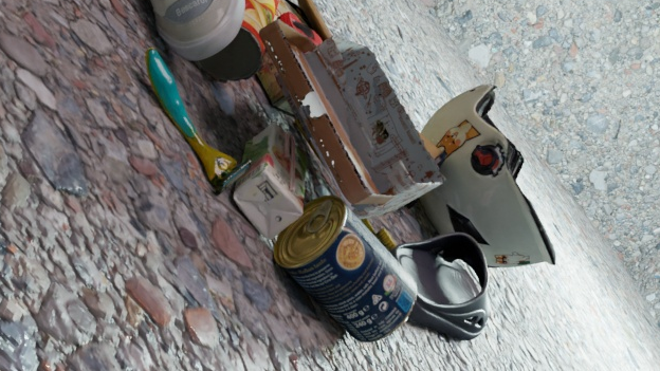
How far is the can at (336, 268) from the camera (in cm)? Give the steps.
Edge pixels: (295, 219), (402, 324)
Actual size across the line of sight ~ 12.8 cm
Apparent size = sqrt((402 - 295)**2 + (324 - 219)**2) = 150 px
Focal length ~ 970 px
Distance = focal length * actual size / apparent size = 970 * 12.8 / 150 = 82.8 cm
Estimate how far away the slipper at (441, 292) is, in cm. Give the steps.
Edge pixels: (456, 232), (456, 339)
Actual size across the line of sight ~ 12.2 cm
Apparent size = 339 - 232 = 107 px
Distance = focal length * actual size / apparent size = 970 * 12.2 / 107 = 110.6 cm
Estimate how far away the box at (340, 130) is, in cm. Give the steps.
Edge pixels: (277, 20), (385, 213)
Actual size across the line of sight ~ 21.5 cm
Apparent size = sqrt((385 - 277)**2 + (213 - 20)**2) = 221 px
Distance = focal length * actual size / apparent size = 970 * 21.5 / 221 = 94.4 cm
